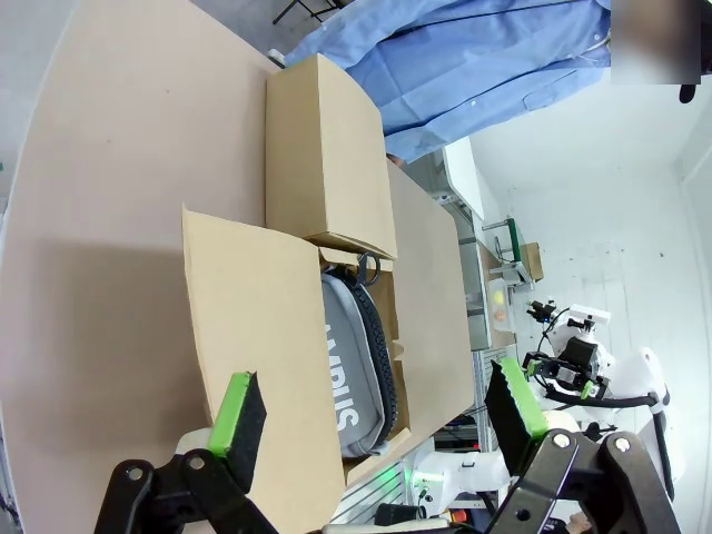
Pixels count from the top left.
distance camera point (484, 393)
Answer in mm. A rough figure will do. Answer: 2034
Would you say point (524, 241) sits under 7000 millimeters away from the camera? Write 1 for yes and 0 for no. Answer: 1
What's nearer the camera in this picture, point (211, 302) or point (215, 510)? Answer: point (215, 510)
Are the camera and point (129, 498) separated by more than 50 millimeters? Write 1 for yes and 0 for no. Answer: 1
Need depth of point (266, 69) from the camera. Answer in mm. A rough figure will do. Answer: 499
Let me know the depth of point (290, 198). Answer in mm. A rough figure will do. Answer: 438
